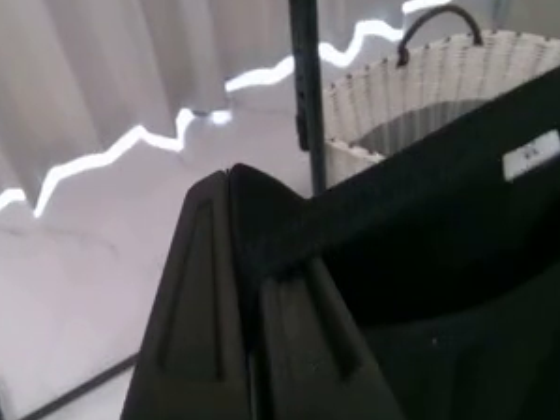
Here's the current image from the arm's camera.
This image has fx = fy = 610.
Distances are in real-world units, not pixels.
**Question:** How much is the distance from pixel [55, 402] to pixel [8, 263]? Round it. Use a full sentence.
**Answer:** Pixel [55, 402] and pixel [8, 263] sit about 0.4 m from each other.

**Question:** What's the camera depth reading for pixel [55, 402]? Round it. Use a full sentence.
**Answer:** Pixel [55, 402] sits 1.2 m from the camera.

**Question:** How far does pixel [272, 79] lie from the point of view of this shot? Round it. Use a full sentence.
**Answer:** Relative to the camera, pixel [272, 79] sits at a depth of 1.8 m.

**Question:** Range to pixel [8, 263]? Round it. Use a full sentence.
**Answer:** The z-distance from the camera to pixel [8, 263] is 1.4 m.

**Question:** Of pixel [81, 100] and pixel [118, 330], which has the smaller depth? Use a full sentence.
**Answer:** Checking pixel [81, 100] against pixel [118, 330], the one with less depth is pixel [118, 330].

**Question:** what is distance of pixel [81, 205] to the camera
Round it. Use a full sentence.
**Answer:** The distance from the camera to pixel [81, 205] is 1.5 m.

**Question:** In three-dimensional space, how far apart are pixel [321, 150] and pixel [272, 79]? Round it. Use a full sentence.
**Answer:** Pixel [321, 150] and pixel [272, 79] sit about 0.9 m from each other.

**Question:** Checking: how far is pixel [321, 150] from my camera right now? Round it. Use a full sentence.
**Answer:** Pixel [321, 150] has a depth from the camera of 1.0 m.

